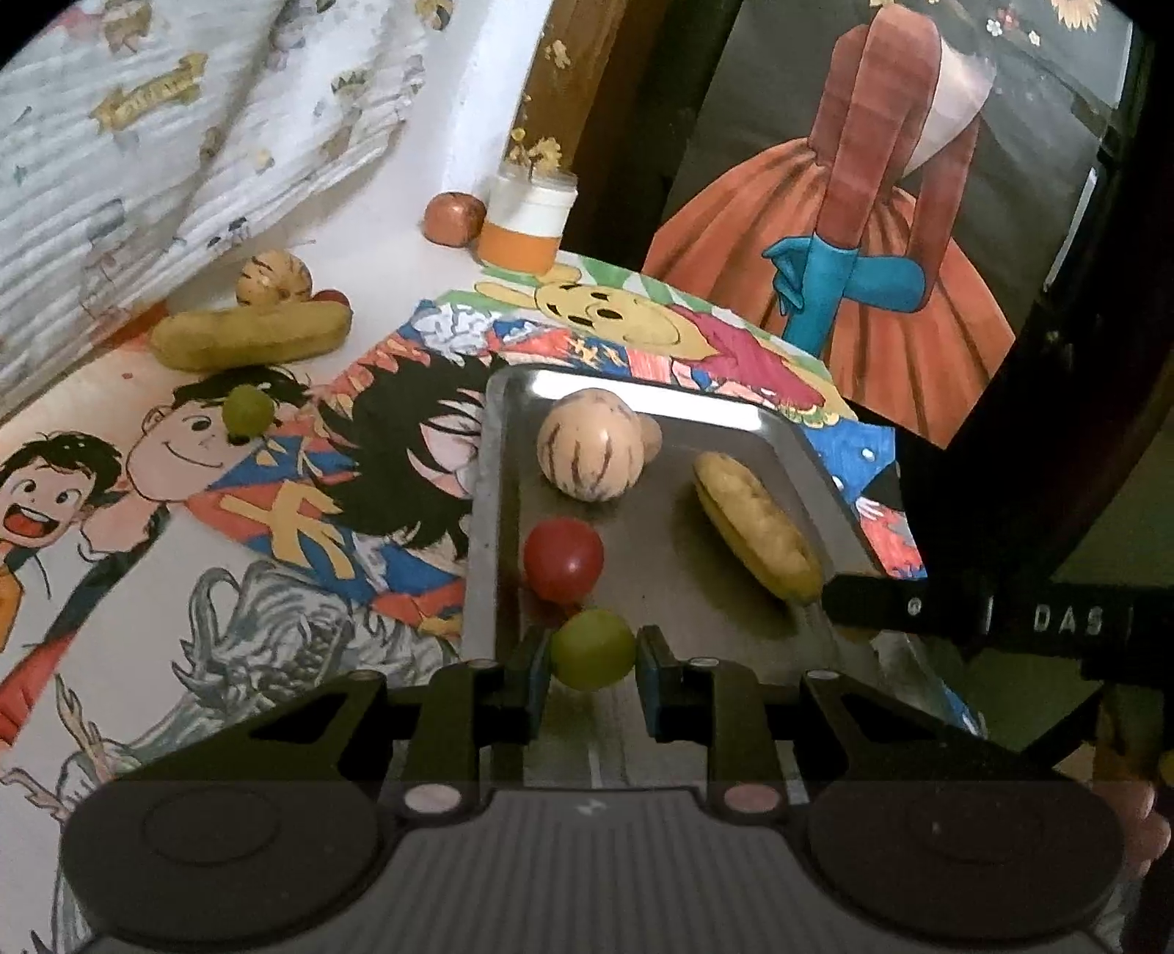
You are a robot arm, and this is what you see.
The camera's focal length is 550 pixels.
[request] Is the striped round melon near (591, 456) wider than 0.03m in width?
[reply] Yes
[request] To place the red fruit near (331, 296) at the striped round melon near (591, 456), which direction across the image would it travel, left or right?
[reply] right
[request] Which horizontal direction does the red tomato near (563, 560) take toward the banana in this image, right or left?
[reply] right
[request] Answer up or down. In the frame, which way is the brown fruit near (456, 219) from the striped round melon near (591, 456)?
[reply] up
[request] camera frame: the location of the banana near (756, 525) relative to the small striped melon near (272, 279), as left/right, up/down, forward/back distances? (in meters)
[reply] right: 0.266, down: 0.146, back: 0.039
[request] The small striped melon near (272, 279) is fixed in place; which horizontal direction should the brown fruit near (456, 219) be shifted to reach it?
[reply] left
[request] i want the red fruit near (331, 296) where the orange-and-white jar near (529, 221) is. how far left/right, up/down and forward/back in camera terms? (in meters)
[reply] right: 0.107, up: 0.128, forward: 0.148
